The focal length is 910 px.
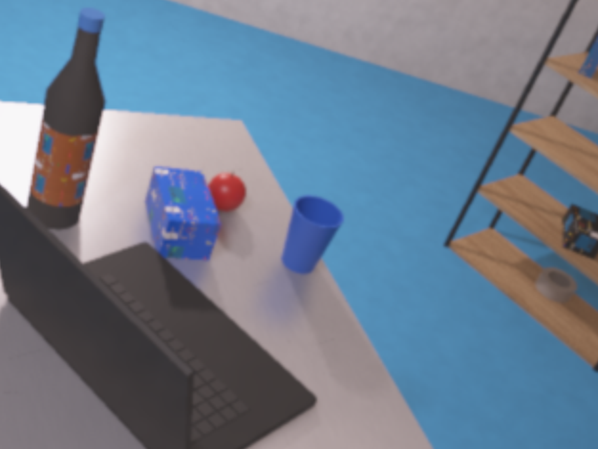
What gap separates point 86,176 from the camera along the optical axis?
3.912 feet

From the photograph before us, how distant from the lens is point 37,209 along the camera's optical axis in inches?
47.16

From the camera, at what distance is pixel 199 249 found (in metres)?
1.248

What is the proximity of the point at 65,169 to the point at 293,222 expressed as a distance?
0.321 metres

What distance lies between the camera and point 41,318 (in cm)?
101.6

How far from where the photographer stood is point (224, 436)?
100.2 cm

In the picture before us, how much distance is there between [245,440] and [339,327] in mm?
277

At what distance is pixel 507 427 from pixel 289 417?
1419 millimetres

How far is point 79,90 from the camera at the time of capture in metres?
1.106

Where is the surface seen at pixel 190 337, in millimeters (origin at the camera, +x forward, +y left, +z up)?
(1112, 134, -139)

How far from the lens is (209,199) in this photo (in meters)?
1.269

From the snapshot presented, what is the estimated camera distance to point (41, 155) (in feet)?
3.799

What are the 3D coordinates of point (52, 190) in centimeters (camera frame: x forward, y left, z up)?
(117.6, 32.2, 4.5)

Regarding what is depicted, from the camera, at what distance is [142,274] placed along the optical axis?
117.9 cm

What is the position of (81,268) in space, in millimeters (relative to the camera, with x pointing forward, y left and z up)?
(854, 207, -42)

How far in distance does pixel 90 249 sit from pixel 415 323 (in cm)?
150.9
